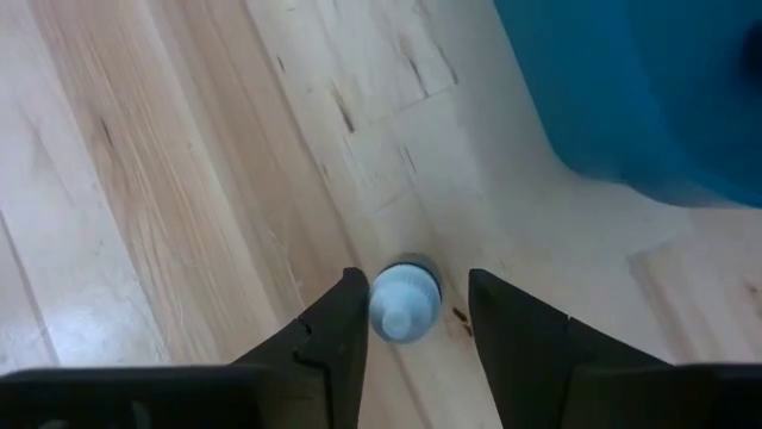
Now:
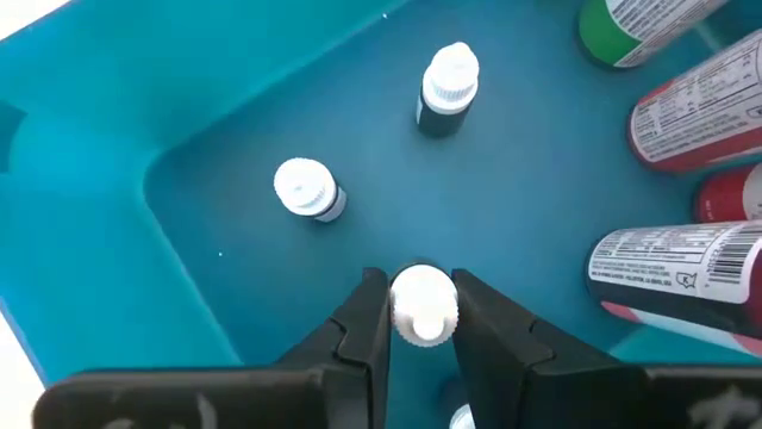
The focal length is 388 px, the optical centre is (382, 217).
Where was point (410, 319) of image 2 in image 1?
moved
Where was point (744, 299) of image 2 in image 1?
out of view
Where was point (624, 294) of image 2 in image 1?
out of view
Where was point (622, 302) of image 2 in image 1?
out of view
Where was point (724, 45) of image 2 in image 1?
out of view
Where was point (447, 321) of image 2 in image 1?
moved
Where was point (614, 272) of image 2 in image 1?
out of view
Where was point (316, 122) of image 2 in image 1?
out of view
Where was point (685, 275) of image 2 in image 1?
out of view
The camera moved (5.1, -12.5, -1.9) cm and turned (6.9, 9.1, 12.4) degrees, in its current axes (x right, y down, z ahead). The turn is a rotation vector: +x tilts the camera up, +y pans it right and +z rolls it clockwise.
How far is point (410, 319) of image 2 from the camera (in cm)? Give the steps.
In image 1: it moved, so can't triangulate
Depth ~ 8.4 cm
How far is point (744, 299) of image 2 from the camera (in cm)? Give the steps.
In image 1: out of view, so can't triangulate
Depth ~ 8.8 cm
